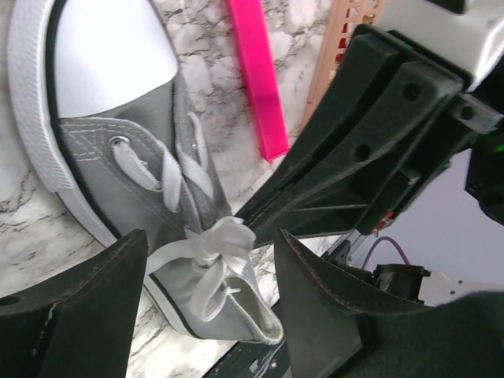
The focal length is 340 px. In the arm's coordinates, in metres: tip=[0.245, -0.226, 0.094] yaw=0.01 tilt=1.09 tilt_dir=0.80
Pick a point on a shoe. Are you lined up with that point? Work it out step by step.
Shoe: at (110, 129)
Where the gripper would land if lowered vertically: (135, 218)
Error right in the image ≈ -0.021 m
Error up in the image ≈ 0.045 m
Image right, in the arm's axes = (cos(yaw), sin(yaw)) = (cos(0.01), sin(0.01)) = (1.000, 0.010)
Image up, in the arm's axes = (-sin(yaw), cos(yaw)) = (-0.010, 1.000)
Move = error right × image right + error up × image up = -0.021 × (1.000, 0.010) + 0.045 × (-0.010, 1.000) = (-0.021, 0.045) m
New position = tip + move = (0.245, -0.226) + (-0.021, 0.045) = (0.224, -0.181) m
Length of the move = √((-0.021)² + 0.045²) = 0.050 m
Lined up (within 0.02 m)? 0.050 ≥ 0.02, so no
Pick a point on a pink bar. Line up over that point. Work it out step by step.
Pink bar: at (253, 51)
Where the gripper would land if lowered vertically: (135, 218)
Error right in the image ≈ 0.136 m
Error up in the image ≈ 0.107 m
Image right, in the arm's axes = (cos(yaw), sin(yaw)) = (cos(0.01), sin(0.01)) = (1.000, 0.010)
Image up, in the arm's axes = (-sin(yaw), cos(yaw)) = (-0.010, 1.000)
Move = error right × image right + error up × image up = 0.136 × (1.000, 0.010) + 0.107 × (-0.010, 1.000) = (0.135, 0.108) m
New position = tip + move = (0.245, -0.226) + (0.135, 0.108) = (0.380, -0.118) m
Length of the move = √(0.135² + 0.108²) = 0.173 m
Lined up before moving (within 0.02 m)? 0.173 ≥ 0.02, so no
